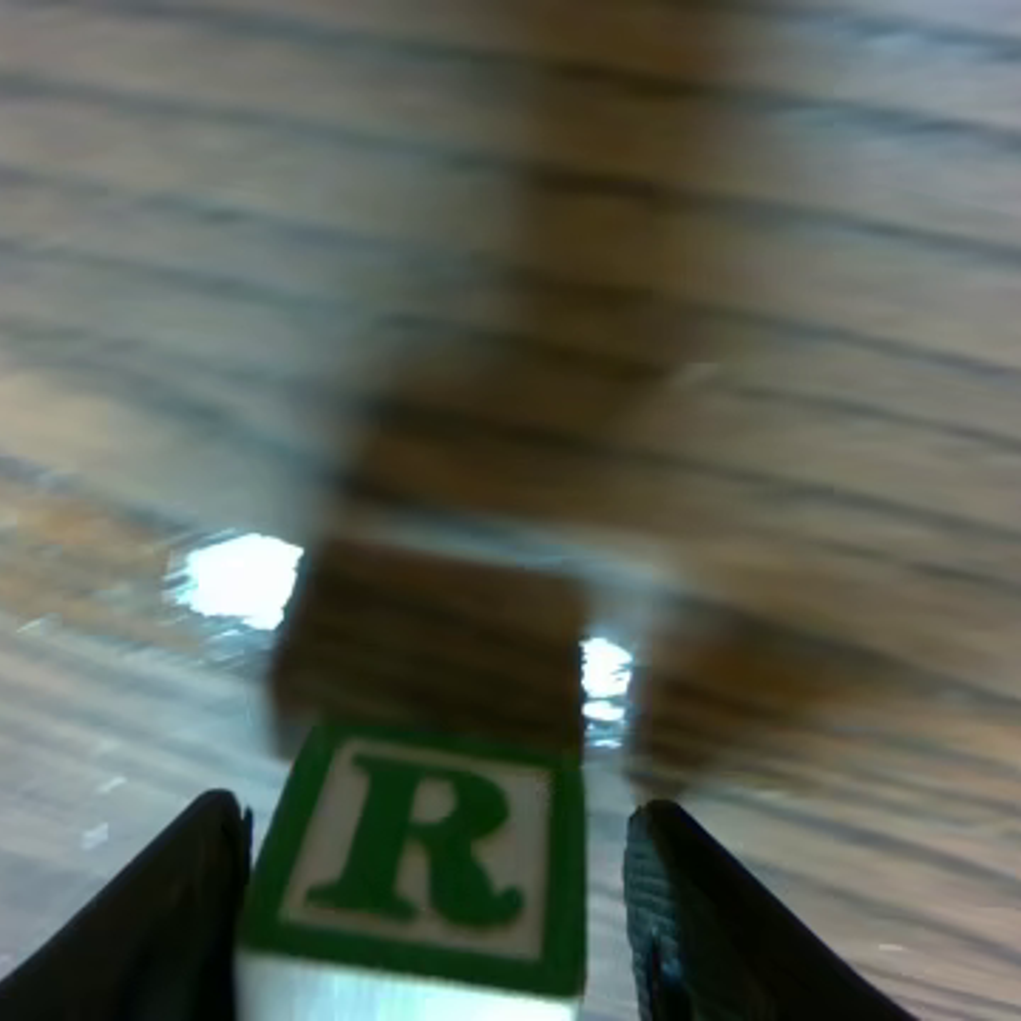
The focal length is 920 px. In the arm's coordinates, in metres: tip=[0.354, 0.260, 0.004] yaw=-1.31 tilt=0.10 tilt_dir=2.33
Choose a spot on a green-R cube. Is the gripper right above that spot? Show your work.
Green-R cube: at (418, 883)
Spot straight below the gripper: (469, 780)
Offset right in the picture ≈ -0.003 m
Offset up in the picture ≈ 0.009 m (measured in the arm's xy plane; from this camera angle, the point appears below the landing spot)
Picture right, in the arm's axes = (cos(yaw), sin(yaw)) = (cos(-1.31), sin(-1.31)) = (0.258, -0.966)
Picture up, in the arm's axes = (-sin(yaw), cos(yaw)) = (0.966, 0.258)
Move = offset right × picture right + offset up × picture up = -0.003 × (0.258, -0.966) + 0.009 × (0.966, 0.258) = (0.008, 0.005) m
Target = tip + move = (0.354, 0.260) + (0.008, 0.005) = (0.362, 0.265) m
Distance to move = √(0.008² + 0.005²) = 0.009 m
Lined up (within 0.02 m)? 0.009 < 0.02, so yes
